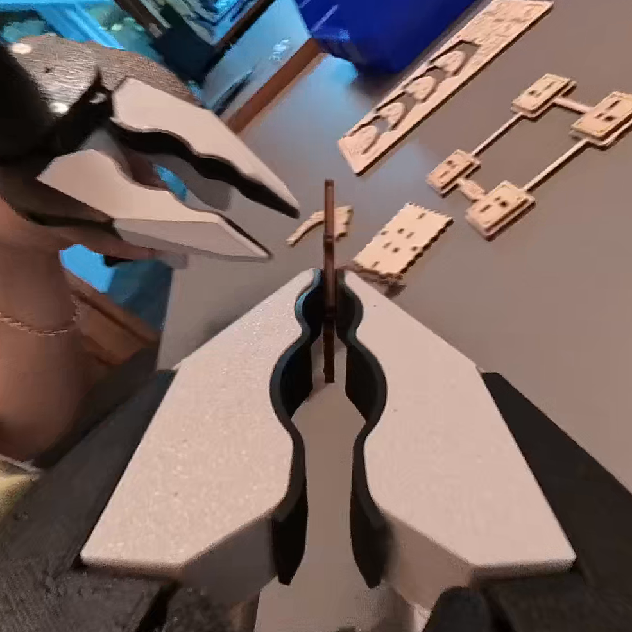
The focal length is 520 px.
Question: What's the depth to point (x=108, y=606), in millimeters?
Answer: 59 mm

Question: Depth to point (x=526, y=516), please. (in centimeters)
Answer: 6.8 cm

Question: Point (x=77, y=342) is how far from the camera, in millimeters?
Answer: 444 mm

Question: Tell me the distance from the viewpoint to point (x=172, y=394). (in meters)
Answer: 0.090 m

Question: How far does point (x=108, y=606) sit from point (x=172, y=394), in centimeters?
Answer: 3.6 cm

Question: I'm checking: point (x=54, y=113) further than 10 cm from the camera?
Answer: yes

